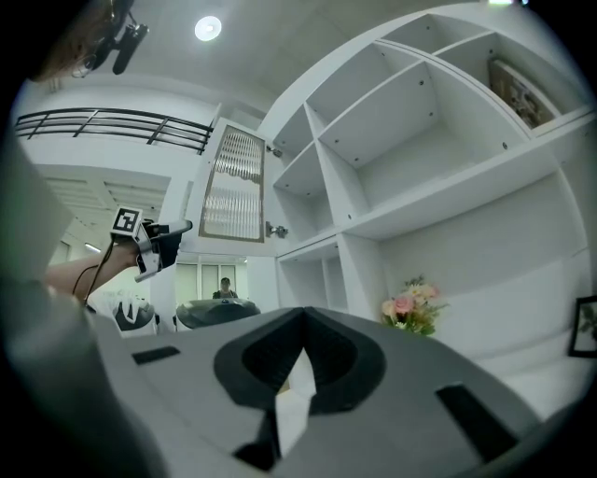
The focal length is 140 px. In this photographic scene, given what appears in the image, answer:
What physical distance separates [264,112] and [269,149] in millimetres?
3435

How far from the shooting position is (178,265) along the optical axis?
4417mm

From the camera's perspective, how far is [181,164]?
4.184 ft

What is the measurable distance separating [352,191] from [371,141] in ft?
0.681

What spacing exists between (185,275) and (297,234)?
613.8 cm

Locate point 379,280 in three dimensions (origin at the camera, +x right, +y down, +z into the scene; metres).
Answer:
(0.220, 0.119, 0.363)

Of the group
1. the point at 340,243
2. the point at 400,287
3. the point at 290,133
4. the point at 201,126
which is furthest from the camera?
the point at 201,126

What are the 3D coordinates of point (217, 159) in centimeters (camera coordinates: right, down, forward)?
(-32.9, -31.2, 46.0)

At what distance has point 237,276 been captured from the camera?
5087 mm

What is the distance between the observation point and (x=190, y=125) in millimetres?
1610

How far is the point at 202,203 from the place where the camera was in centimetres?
39.0

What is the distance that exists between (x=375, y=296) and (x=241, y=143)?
0.789m

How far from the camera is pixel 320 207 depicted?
27.27 inches

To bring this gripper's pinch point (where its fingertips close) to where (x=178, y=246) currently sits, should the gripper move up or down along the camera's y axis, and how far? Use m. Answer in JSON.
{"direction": "up", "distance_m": 0.035}

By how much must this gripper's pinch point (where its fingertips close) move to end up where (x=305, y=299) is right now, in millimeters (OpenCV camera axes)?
(21, 178, 407)

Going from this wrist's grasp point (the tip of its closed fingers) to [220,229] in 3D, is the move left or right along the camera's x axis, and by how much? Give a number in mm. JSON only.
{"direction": "left", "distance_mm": 249}

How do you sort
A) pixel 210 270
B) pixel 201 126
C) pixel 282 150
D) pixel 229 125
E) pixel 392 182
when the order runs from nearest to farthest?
pixel 392 182 → pixel 229 125 → pixel 282 150 → pixel 201 126 → pixel 210 270

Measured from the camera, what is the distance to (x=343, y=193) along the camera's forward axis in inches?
14.74

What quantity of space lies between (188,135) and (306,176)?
100.16 inches

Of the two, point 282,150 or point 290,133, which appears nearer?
point 290,133

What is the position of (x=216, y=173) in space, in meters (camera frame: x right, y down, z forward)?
(-0.312, -0.242, 0.445)

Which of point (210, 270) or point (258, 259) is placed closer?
point (258, 259)

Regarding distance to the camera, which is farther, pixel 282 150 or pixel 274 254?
pixel 282 150

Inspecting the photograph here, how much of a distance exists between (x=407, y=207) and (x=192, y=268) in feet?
21.353

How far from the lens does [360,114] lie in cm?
31.0

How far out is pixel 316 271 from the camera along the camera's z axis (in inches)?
23.29

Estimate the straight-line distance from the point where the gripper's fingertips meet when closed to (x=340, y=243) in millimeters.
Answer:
221
